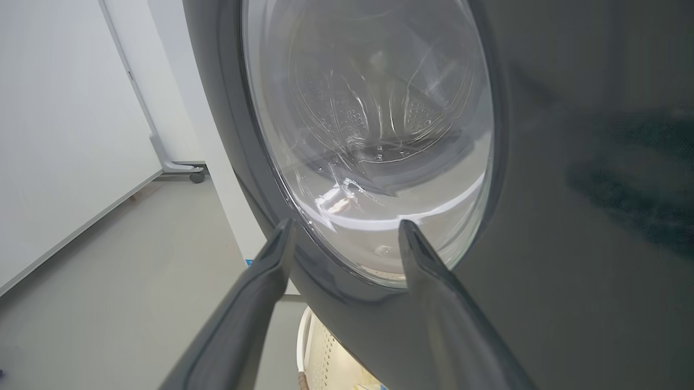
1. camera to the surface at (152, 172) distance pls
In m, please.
Maybe 1.105 meters.
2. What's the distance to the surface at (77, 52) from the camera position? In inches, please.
It's about 31.3 inches away.
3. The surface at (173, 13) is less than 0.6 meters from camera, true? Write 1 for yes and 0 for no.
1
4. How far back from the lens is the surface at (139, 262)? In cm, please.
Looks like 76.2 centimeters.
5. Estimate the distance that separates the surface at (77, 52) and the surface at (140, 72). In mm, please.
roughly 205 millimeters
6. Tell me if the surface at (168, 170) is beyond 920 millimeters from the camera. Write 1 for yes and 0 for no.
1
